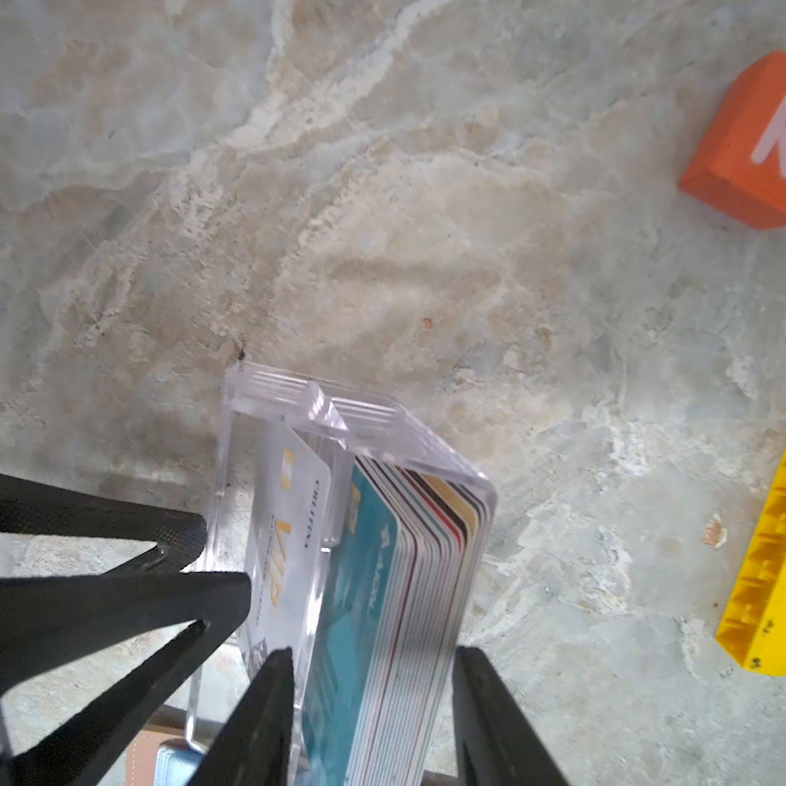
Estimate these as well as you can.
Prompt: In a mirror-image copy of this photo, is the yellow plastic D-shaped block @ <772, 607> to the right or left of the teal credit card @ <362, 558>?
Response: left

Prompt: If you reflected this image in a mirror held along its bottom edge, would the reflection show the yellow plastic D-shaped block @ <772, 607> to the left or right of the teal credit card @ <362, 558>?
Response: right

